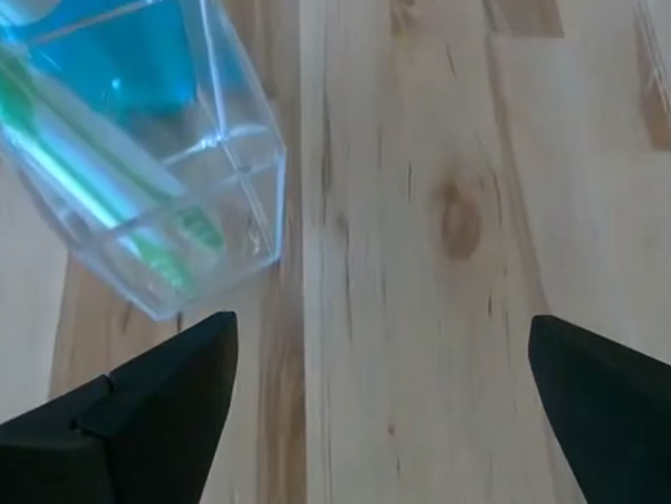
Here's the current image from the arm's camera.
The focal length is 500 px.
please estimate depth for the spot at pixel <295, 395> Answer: 17.8 centimeters
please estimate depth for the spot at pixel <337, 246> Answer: 19.9 centimeters
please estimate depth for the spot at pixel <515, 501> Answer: 17.3 centimeters
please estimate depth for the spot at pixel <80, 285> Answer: 18.4 centimeters
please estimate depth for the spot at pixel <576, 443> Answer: 8.8 centimeters
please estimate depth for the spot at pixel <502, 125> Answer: 22.6 centimeters
